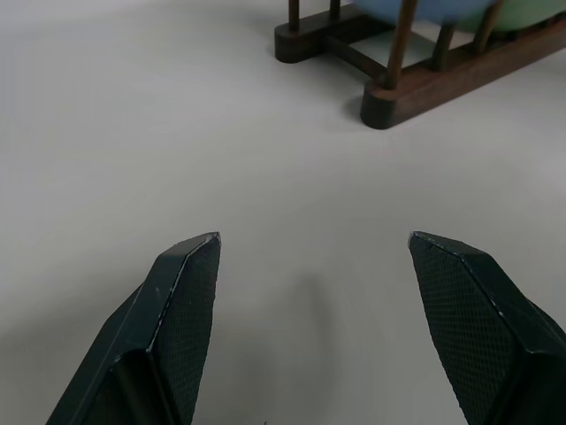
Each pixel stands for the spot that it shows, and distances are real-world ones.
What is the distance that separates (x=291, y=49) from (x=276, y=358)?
21.1 cm

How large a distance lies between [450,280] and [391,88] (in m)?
0.149

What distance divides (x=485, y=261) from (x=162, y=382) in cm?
6.9

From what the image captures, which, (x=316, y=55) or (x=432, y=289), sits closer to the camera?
(x=432, y=289)

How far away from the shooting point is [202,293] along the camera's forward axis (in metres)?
0.084

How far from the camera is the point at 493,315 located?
0.210 feet

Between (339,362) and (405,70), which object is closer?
(339,362)

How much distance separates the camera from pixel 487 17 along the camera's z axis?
0.672 ft

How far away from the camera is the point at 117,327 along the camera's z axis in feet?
0.202

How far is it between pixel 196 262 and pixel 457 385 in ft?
0.213

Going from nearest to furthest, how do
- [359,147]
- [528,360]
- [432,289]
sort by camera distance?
[528,360] < [432,289] < [359,147]

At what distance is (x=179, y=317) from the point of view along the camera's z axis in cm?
6.8

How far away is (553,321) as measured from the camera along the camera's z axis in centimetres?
6.3

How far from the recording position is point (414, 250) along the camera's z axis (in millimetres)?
103

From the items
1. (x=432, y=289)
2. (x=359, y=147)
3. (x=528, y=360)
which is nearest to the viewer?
(x=528, y=360)

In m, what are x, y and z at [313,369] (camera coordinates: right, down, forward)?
(0.011, 0.054, 0.120)

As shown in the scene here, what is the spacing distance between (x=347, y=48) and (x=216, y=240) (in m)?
0.190

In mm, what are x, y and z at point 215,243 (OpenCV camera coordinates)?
(-19, 9, 100)

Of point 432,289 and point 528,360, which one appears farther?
point 432,289

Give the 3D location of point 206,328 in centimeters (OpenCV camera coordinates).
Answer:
(-1.9, 2.8, 8.6)

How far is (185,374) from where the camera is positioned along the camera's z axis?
6.9cm

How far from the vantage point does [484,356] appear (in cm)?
6.7

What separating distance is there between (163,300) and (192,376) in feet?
0.066
